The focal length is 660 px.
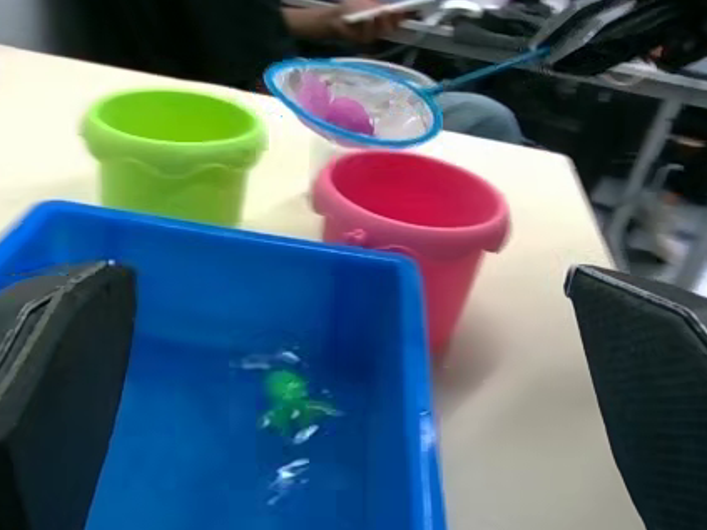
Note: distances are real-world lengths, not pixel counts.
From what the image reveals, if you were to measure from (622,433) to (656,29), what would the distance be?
11.14 inches

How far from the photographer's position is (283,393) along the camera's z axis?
320 millimetres

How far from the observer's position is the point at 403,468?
228mm

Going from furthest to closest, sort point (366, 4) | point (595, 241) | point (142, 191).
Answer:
point (366, 4)
point (595, 241)
point (142, 191)

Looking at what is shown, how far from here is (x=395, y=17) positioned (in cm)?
108.7

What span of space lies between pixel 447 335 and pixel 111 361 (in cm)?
31.0

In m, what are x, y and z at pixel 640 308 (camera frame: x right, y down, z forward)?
(0.035, 0.005, 0.082)

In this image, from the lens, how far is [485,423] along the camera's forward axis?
352 mm

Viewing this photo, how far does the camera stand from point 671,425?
2.98 inches

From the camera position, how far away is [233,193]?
40.9cm

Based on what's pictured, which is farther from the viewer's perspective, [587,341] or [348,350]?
[348,350]

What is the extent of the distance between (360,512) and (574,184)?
1.845ft

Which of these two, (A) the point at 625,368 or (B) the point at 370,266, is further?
(B) the point at 370,266

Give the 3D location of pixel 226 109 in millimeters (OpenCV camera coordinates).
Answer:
(-88, -106, 444)

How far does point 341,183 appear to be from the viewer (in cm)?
39.1

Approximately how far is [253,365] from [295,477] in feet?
0.24

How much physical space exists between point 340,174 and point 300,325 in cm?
10.0

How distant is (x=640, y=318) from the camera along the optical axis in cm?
8.2

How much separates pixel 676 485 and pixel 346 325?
26.4cm

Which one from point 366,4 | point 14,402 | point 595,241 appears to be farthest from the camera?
point 366,4

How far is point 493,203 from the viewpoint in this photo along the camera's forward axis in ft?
1.25

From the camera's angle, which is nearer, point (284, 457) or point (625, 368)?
point (625, 368)

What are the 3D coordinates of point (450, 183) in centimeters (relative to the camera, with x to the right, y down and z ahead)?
(5.9, -5.1, 41.0)
